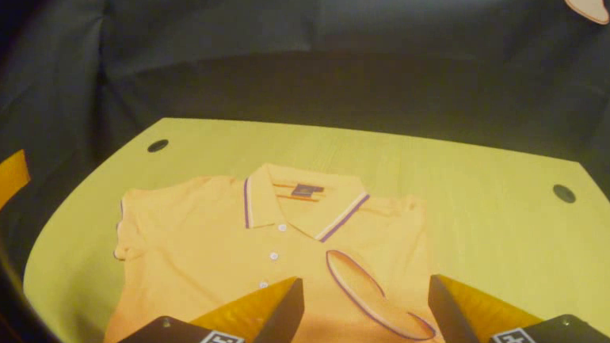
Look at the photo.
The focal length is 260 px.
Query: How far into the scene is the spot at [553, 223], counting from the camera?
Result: Estimated at 229mm.
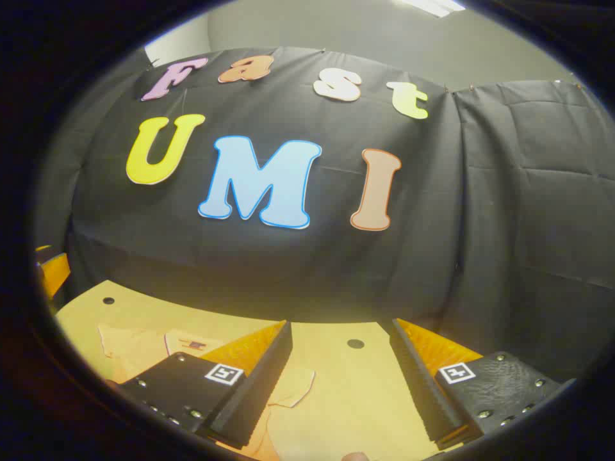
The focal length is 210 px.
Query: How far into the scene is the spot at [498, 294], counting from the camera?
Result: Estimated at 406mm.
